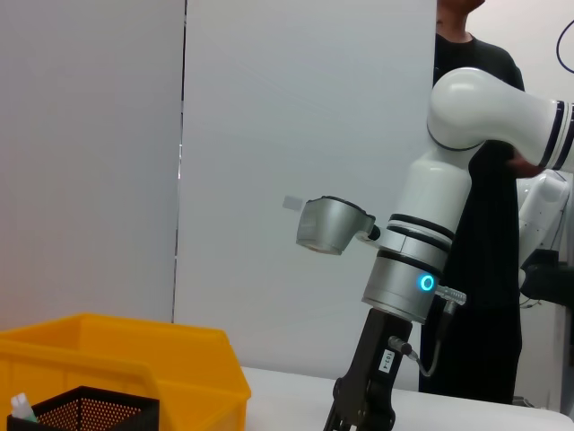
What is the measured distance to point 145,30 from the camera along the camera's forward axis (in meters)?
0.803

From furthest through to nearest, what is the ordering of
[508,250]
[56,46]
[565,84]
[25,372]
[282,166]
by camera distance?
[565,84], [508,250], [282,166], [56,46], [25,372]

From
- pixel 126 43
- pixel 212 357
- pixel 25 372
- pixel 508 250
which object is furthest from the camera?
pixel 508 250

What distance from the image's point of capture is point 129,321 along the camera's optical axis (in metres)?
0.603

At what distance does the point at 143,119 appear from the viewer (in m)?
0.801

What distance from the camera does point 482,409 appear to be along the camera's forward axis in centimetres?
71.5

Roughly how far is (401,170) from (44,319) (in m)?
0.520

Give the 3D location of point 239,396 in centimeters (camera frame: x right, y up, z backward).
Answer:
(-4.1, -18.0, -55.1)

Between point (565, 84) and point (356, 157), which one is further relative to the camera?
point (565, 84)

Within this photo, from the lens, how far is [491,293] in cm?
112.9

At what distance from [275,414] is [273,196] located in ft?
1.100

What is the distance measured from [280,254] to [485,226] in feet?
1.646

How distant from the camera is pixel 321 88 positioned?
0.842 m

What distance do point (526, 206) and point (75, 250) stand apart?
5.063ft

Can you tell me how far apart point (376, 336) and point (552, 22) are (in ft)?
6.855

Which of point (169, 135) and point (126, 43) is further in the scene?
point (169, 135)

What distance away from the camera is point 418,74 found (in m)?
0.805

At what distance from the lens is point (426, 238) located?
0.525 m

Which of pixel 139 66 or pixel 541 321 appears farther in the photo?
pixel 541 321

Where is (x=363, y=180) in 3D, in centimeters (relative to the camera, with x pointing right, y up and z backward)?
(12.6, 5.5, -82.7)

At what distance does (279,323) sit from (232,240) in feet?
0.500

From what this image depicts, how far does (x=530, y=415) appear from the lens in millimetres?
700

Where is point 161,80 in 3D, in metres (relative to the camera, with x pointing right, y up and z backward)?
(-0.183, 0.212, -0.847)
